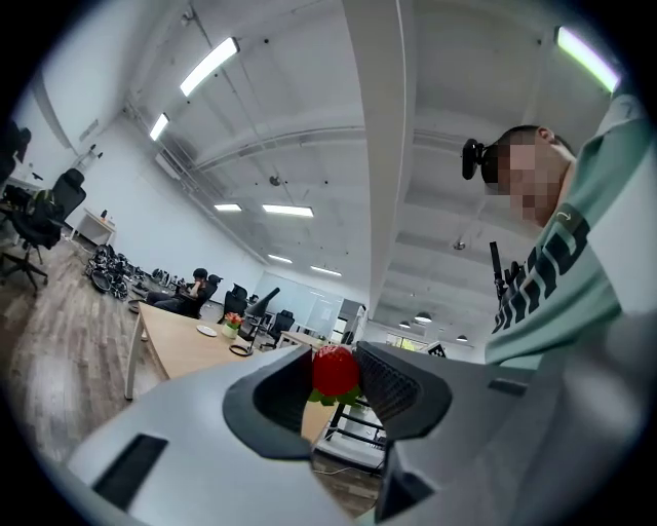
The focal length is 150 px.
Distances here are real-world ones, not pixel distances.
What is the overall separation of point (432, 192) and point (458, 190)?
0.46 m

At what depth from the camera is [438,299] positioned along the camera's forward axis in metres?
5.54

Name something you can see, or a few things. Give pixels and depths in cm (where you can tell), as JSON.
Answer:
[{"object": "plate", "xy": [205, 330], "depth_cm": 91.0}, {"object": "red strawberry", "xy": [334, 371]}]

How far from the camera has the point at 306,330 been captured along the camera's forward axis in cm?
576.1

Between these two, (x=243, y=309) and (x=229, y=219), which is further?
(x=229, y=219)

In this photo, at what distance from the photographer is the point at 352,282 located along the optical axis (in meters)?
6.36

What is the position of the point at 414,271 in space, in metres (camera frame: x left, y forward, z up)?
(-2.724, 4.753, -0.168)

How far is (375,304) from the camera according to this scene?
456.9 centimetres

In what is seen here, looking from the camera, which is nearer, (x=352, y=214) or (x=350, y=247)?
(x=352, y=214)

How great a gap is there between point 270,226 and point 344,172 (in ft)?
13.59

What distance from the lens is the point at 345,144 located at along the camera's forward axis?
6.918ft

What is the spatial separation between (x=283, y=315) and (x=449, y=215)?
466.9cm

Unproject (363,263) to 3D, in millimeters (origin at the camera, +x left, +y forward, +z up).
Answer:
(-1265, 5947, 120)

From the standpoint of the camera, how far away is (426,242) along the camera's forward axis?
3500 mm

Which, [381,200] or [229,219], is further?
[229,219]

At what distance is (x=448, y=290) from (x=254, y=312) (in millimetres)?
6010

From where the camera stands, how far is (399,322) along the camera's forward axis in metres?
6.14

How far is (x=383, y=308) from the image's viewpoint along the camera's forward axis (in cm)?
646.7
